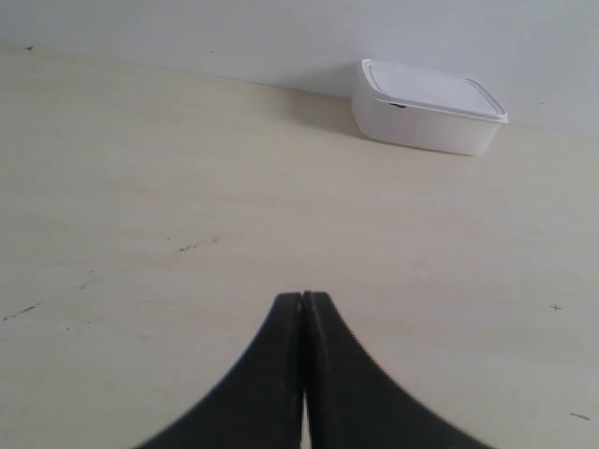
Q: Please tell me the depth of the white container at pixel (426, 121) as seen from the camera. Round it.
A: approximately 57 cm
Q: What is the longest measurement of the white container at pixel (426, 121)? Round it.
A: approximately 19 cm
